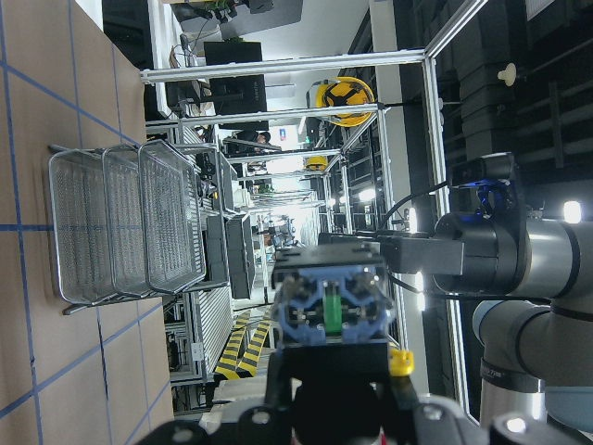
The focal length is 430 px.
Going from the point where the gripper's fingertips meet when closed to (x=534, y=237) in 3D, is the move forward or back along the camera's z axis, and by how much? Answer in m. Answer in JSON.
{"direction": "forward", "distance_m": 0.204}

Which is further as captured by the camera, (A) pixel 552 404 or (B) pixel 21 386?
(B) pixel 21 386

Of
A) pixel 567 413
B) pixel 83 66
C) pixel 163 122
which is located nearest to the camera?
pixel 567 413

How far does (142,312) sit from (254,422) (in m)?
1.121

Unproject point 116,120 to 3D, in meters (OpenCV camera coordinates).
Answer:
(-0.459, -0.259, 1.078)

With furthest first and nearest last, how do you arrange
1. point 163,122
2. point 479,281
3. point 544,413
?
point 163,122, point 544,413, point 479,281

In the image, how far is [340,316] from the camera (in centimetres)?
13.1

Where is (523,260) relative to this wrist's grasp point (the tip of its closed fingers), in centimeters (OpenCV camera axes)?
(17.5, -2.8, 19.9)

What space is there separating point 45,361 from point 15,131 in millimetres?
351

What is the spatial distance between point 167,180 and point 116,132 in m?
0.316

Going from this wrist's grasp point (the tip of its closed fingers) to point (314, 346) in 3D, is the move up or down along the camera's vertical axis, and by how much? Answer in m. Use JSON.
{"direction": "up", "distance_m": 0.020}

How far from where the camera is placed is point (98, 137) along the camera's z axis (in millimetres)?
953

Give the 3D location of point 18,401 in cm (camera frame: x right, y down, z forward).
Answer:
(-38.2, 24.2, 58.2)

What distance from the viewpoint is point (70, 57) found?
0.850 m

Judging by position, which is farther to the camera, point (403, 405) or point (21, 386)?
point (21, 386)

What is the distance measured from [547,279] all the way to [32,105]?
2.490 feet

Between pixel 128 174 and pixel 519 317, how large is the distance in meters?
0.689

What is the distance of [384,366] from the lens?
0.424ft

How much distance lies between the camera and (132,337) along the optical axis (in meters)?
1.041

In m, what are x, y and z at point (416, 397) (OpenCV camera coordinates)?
(0.034, 0.050, 0.125)

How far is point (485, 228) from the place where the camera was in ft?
1.198

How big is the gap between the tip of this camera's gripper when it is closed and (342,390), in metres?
0.032

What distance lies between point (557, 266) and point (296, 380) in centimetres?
32.1

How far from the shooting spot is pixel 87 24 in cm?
94.5

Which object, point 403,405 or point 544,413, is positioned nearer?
point 403,405

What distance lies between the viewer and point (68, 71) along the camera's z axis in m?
0.830

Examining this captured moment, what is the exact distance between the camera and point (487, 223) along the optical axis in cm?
37.1
